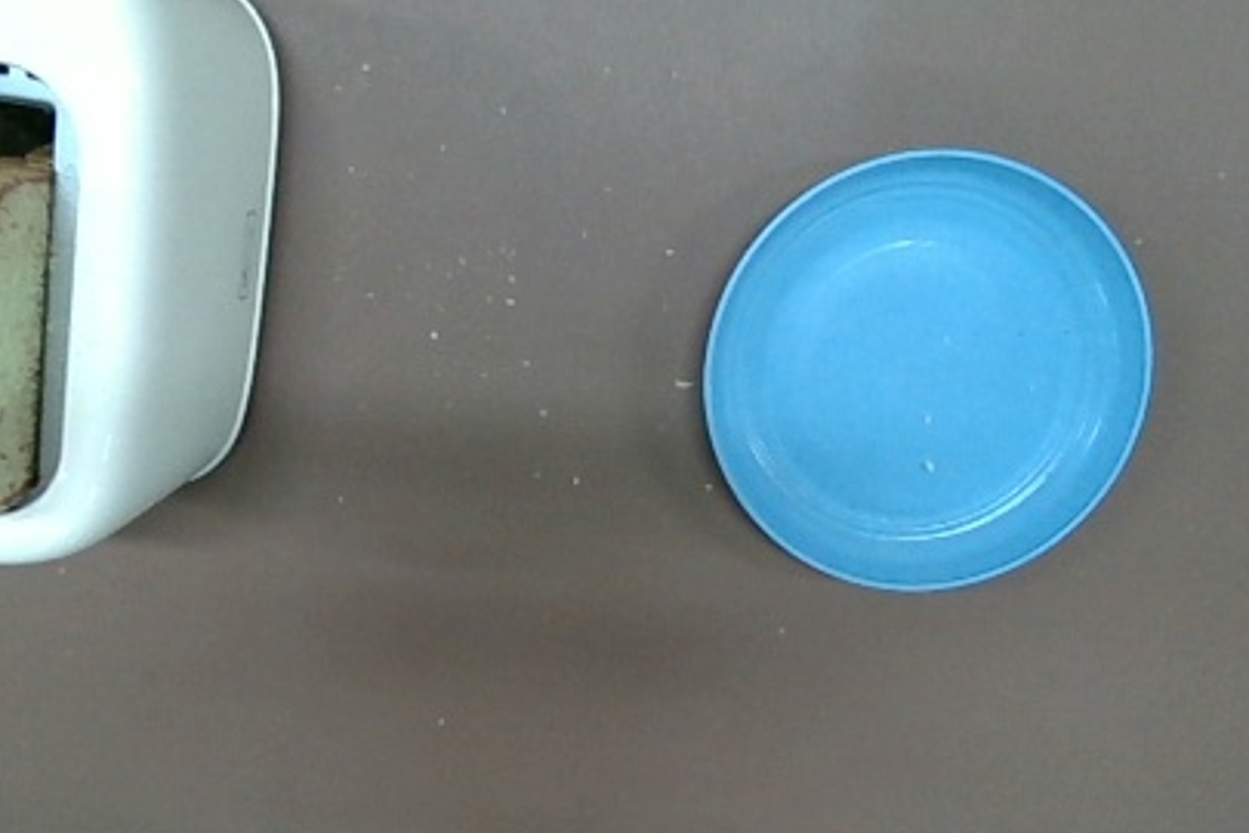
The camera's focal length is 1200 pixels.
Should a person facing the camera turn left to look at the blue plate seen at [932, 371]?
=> Yes.
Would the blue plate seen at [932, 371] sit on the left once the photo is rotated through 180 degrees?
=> Yes.
